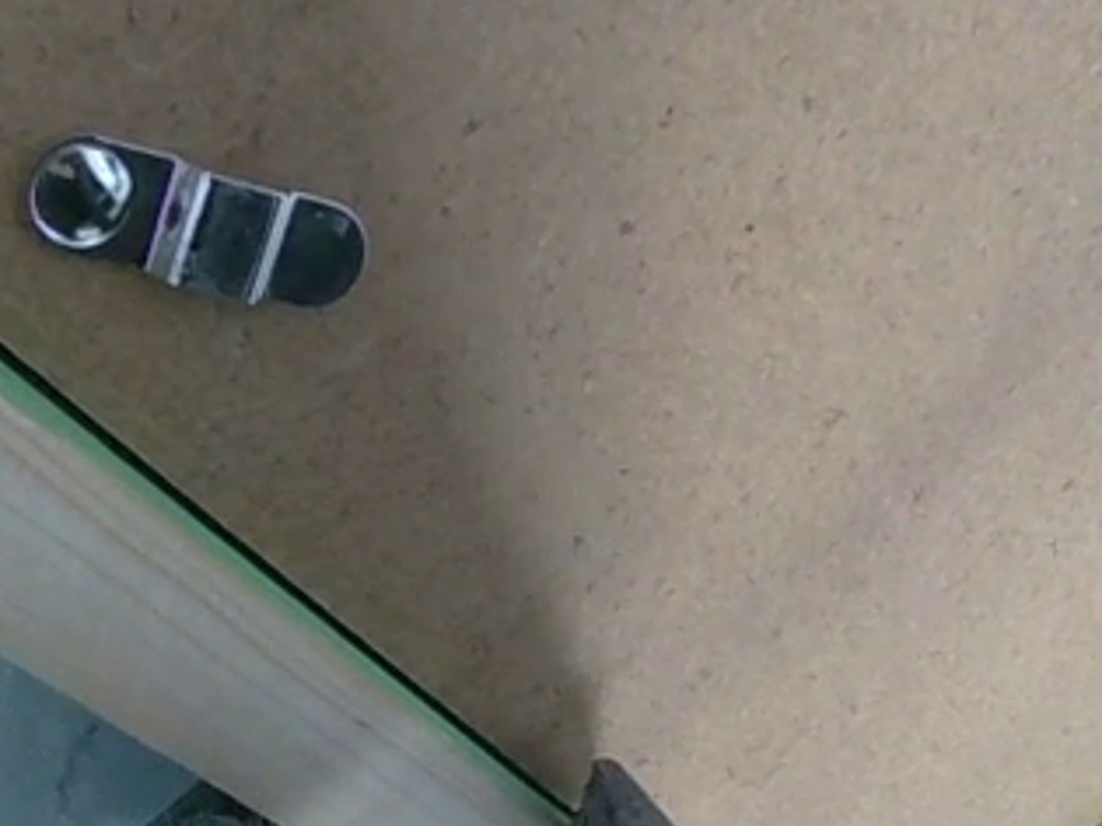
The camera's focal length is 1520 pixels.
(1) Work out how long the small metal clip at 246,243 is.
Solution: 25 mm
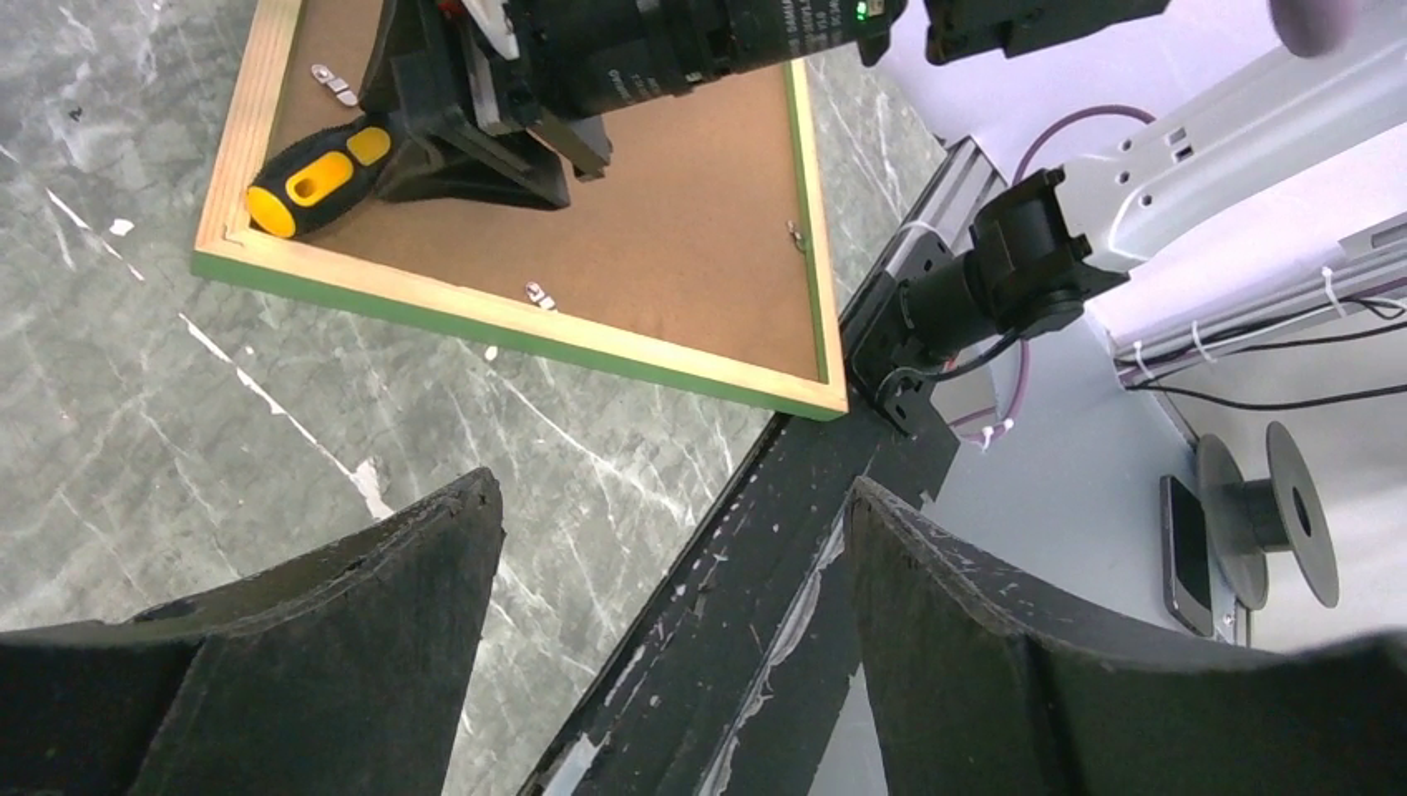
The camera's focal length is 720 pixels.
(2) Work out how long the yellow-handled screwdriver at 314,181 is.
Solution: 60 mm
